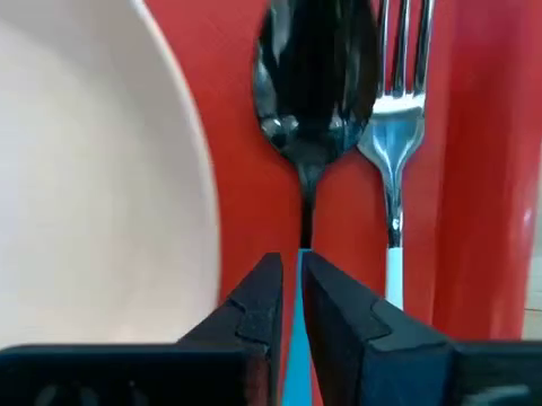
**Question:** Shift the hand to face the spoon at pixel x=312, y=90: how much over and up or down (inches)?
**Answer:** right 0.3 in and up 1.9 in

**Question:** Does the fork at pixel x=402, y=68 lie on the left-hand or right-hand side of the gripper?
**Answer:** right

**Question:** How much more must the gripper move forward for its fingers to be level with the spoon at pixel x=312, y=90 (inches)?
**Answer:** 1.4 in

